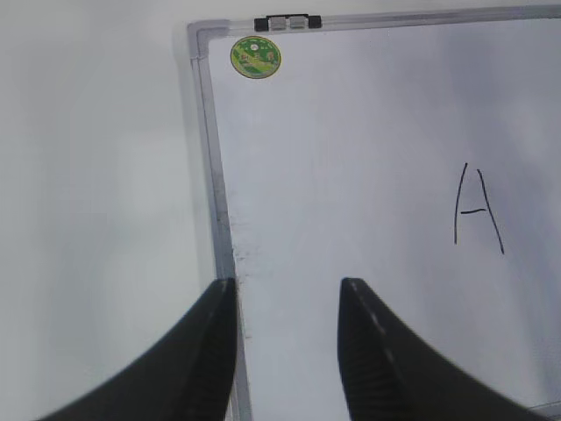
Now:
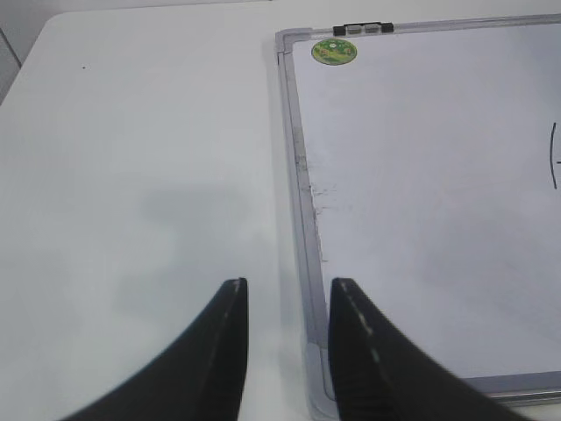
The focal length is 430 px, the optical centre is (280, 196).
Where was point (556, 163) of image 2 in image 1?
[460, 213]
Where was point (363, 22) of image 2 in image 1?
[288, 13]
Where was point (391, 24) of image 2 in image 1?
[319, 18]
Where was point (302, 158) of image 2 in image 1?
[224, 214]
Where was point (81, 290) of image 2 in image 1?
[6, 390]
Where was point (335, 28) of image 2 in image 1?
[256, 21]
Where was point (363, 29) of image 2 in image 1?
[288, 23]
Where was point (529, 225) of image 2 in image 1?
[429, 286]
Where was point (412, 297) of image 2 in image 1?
[324, 370]
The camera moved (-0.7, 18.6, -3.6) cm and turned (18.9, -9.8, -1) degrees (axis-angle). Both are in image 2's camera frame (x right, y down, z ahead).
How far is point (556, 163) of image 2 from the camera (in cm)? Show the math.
Match in image 1: (460, 213)
Lens distortion: small
Corrected for the turn = (460, 213) rotated by (-18.9, 9.8, 1) degrees = (572, 377)
Shift in y = 377 - 163 = 214 px
Pixels from centre = 377 - 196 = 181 px
Depth = (focal length * move down - pixels from centre * move ahead) / shift = (430 * 18.6 - 181 * (-3.6)) / 214 = (7998 - (-651.6)) / 214 = 8649.6 / 214 = 40.4 cm
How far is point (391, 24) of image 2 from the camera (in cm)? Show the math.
Match in image 1: (319, 18)
Lens distortion: small
Corrected for the turn = (319, 18) rotated by (-18.9, 9.8, 1) degrees = (392, 168)
Shift in y = 168 - 24 = 144 px
Pixels from centre = 168 - 196 = -28 px
Depth = (focal length * move down - pixels from centre * move ahead) / shift = (430 * 18.6 - (-28) * (-3.6)) / 144 = (7998 - 100.8) / 144 = 7897.2 / 144 = 54.8 cm
